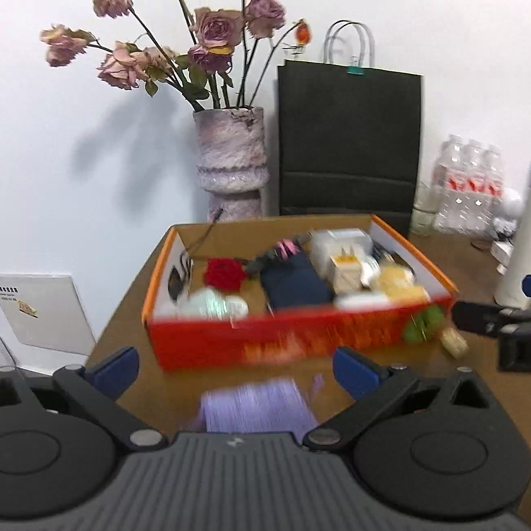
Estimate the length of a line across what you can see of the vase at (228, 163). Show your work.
Actual span ≈ 11.9 cm
Edge pixels: (197, 166), (266, 160)
Span in the image = √((266 - 197)² + (166 - 160)²) = 69 px
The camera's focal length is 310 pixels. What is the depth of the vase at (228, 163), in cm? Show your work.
Depth = focal length × actual span / span in the image = 310 × 11.9 / 69 = 53.5 cm
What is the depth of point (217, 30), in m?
0.298
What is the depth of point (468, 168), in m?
0.497
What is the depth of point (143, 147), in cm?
59.8
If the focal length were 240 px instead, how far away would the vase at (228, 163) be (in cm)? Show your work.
Depth = focal length × actual span / span in the image = 240 × 11.9 / 69 = 41.4 cm
